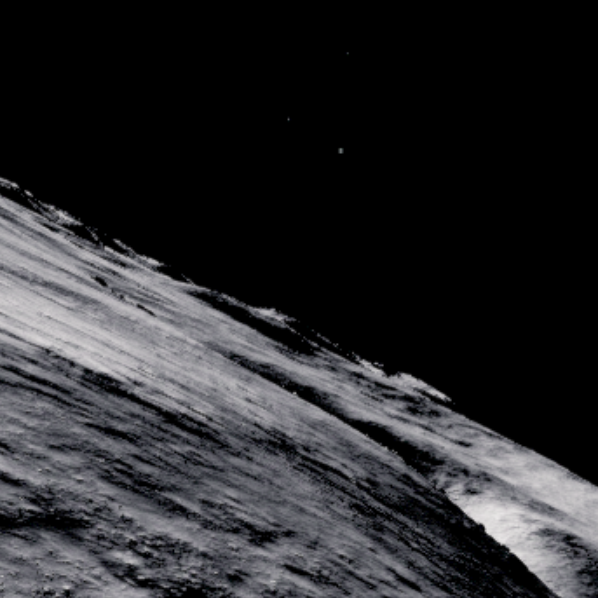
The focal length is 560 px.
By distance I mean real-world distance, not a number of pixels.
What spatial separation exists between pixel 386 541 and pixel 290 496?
4342 mm

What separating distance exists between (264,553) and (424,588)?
7.48 meters

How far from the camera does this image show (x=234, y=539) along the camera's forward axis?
10516 millimetres

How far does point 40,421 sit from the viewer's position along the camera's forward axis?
10919 millimetres

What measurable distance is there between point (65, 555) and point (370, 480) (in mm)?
21838

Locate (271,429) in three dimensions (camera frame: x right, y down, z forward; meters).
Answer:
(-1.24, 6.08, 24.34)

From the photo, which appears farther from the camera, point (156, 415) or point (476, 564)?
point (476, 564)

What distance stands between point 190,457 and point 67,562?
743cm

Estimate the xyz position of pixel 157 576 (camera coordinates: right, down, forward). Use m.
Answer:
(-2.06, 4.10, 7.56)

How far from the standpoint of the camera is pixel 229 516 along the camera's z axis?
11.6 m

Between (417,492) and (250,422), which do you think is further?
(417,492)

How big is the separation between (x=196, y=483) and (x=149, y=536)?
3.87 m

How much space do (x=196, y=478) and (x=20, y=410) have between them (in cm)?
419

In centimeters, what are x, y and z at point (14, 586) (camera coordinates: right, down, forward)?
(-316, 323, 572)

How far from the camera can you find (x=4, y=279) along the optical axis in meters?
26.9

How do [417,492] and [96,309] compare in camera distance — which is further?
[96,309]

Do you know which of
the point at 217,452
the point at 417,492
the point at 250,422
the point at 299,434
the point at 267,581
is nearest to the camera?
the point at 267,581

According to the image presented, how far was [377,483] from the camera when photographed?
2700 cm

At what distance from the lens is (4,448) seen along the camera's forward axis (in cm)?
886

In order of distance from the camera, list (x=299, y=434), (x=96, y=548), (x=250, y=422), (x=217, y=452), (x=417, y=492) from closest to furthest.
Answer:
(x=96, y=548) → (x=217, y=452) → (x=250, y=422) → (x=299, y=434) → (x=417, y=492)

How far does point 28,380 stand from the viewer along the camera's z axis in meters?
13.1

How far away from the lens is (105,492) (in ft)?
30.6

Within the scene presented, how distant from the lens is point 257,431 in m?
22.2
